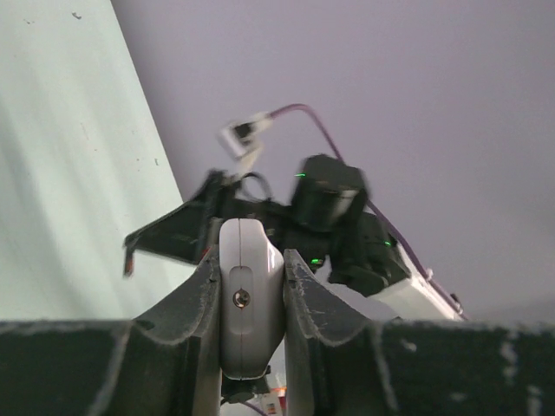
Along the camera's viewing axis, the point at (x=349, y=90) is 77.0cm out.
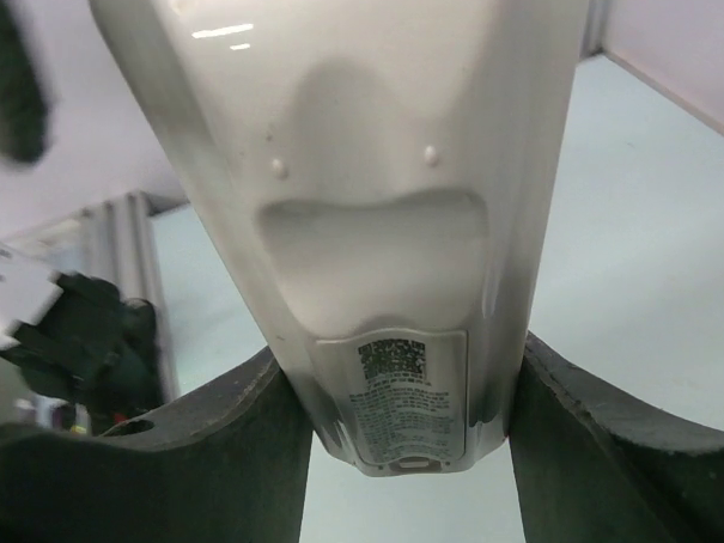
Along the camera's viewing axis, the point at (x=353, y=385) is 9.8cm out.
